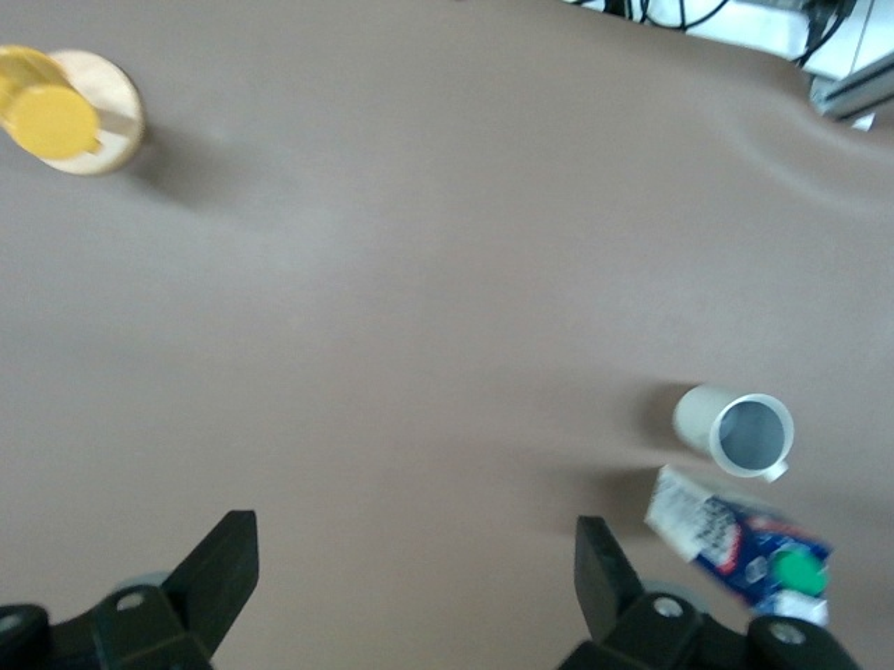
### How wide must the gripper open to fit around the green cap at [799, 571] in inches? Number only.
1.3

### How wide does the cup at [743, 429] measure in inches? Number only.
3.3

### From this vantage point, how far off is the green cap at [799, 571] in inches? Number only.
18.0

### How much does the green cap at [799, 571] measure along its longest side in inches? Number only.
1.9

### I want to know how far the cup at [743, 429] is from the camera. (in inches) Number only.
24.7

